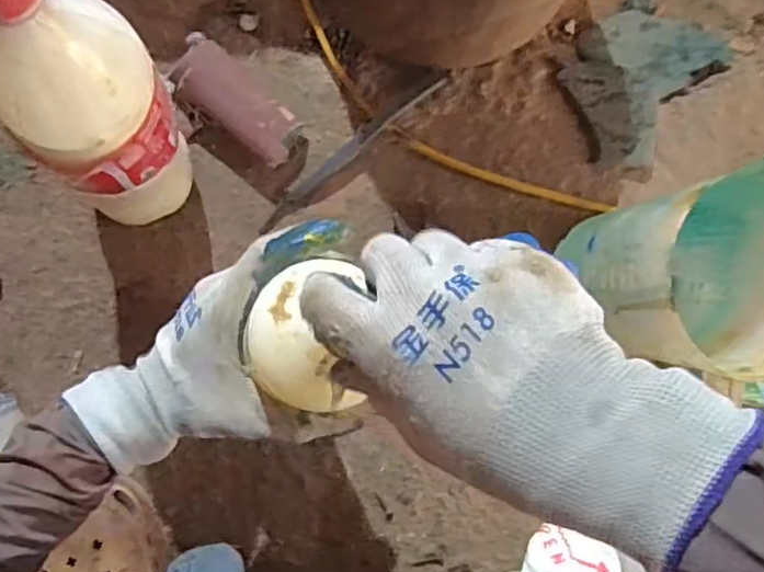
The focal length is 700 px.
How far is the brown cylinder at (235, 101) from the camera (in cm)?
58.3
